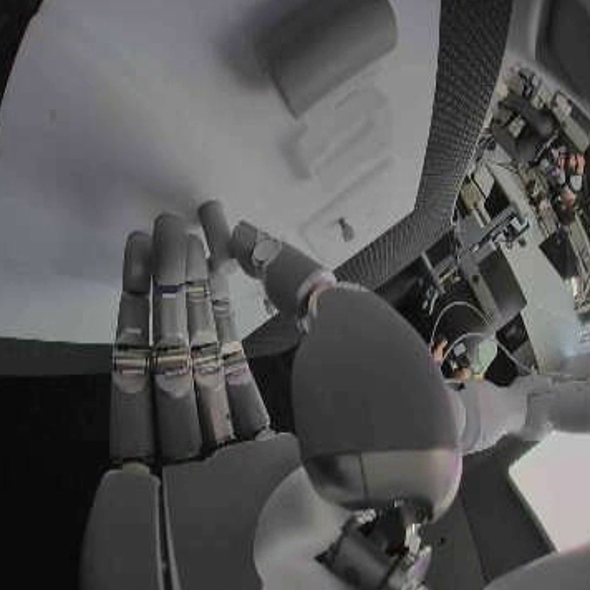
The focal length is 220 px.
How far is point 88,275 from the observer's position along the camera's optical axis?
0.119 metres

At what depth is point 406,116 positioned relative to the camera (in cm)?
15.9

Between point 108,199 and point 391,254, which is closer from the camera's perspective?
point 108,199

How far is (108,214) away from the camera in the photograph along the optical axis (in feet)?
0.327

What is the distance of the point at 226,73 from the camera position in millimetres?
85

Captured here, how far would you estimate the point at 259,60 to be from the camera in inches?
3.43

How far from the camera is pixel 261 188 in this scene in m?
0.156

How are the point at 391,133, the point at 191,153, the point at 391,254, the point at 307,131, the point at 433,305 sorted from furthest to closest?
the point at 433,305 > the point at 391,254 > the point at 391,133 > the point at 307,131 > the point at 191,153

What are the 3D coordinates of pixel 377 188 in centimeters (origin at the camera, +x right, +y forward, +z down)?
(8.9, 22.2, -9.2)

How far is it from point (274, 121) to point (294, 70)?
45 millimetres

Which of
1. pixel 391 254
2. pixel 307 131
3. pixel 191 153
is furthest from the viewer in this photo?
pixel 391 254

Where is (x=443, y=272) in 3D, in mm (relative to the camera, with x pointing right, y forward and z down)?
(860, 1139, -109)

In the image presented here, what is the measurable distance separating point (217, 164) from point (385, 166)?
6.33 inches

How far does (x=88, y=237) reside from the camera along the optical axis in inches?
3.94

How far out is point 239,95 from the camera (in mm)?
97

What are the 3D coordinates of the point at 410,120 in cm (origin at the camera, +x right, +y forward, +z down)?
(10.4, 16.3, -12.4)

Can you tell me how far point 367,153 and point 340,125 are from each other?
46 mm

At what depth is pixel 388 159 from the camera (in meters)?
0.195

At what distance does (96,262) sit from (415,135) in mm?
285

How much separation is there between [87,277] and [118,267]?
2.6 centimetres

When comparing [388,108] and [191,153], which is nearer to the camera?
[191,153]

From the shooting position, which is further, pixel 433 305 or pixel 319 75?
pixel 433 305

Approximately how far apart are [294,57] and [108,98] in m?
0.082
